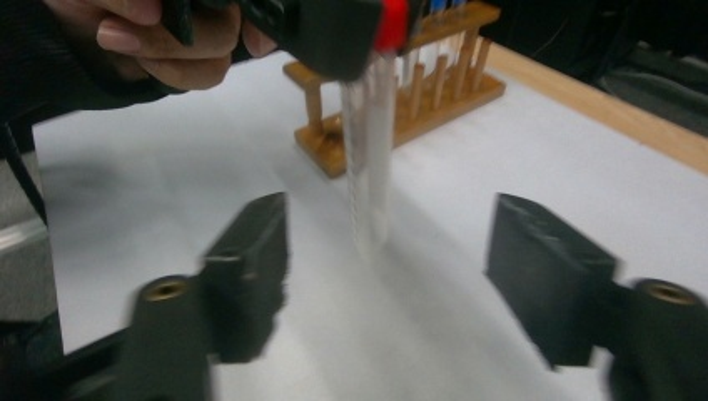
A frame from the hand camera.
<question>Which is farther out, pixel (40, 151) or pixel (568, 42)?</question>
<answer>pixel (568, 42)</answer>
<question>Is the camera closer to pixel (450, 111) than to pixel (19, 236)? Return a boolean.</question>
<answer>true</answer>
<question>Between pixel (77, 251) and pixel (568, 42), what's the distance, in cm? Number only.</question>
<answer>162.7</answer>
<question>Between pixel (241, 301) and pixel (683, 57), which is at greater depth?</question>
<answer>pixel (683, 57)</answer>
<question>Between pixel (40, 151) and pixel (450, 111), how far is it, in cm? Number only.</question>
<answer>41.9</answer>
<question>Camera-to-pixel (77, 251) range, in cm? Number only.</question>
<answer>28.1</answer>
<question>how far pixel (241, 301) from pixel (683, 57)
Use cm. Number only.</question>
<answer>236.9</answer>
